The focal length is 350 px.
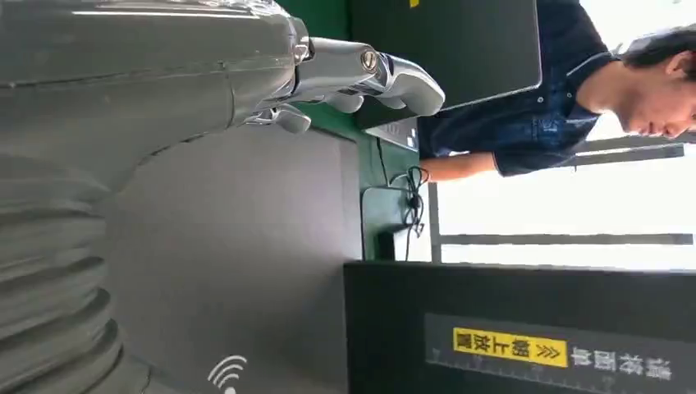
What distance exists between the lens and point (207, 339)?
213 millimetres

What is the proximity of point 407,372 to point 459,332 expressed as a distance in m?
0.063

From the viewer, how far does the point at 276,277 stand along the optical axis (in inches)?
10.68

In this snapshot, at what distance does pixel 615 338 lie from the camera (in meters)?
0.238

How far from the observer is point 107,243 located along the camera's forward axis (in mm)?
168

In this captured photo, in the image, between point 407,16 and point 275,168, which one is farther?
point 407,16

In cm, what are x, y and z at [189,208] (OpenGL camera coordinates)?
(-9.9, -0.6, -21.0)

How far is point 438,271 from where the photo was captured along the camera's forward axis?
305 millimetres

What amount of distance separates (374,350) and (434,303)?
0.078m

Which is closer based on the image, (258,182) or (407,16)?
(258,182)

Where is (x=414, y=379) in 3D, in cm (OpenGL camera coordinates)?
(5.4, -16.0, -30.8)

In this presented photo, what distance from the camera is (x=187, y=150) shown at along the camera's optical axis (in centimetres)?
21.2

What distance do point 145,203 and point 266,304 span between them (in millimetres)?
115

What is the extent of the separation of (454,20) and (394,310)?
0.983 feet

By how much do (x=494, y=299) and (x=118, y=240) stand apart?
260 millimetres

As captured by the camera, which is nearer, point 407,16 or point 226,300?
point 226,300

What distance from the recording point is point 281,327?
27.2cm

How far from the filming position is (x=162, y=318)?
18.9 cm

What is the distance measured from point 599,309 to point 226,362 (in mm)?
256

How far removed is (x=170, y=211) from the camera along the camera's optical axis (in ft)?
0.653

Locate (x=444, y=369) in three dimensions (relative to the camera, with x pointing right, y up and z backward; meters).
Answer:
(0.076, -0.145, -0.295)
